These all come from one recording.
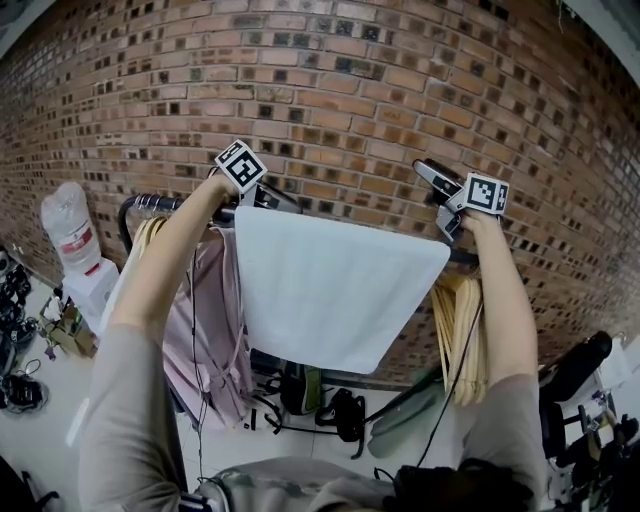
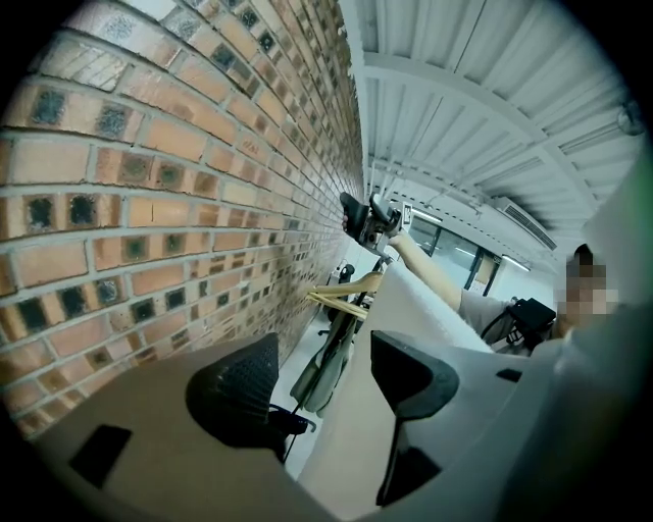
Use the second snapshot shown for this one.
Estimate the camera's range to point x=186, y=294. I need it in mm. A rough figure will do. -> 275mm
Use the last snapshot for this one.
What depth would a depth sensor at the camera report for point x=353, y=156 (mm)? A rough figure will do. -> 1189mm
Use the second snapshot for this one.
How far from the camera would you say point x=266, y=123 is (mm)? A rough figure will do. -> 297mm
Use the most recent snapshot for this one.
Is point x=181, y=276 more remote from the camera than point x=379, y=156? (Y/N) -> N
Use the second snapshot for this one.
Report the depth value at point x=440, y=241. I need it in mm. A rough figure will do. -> 3810mm
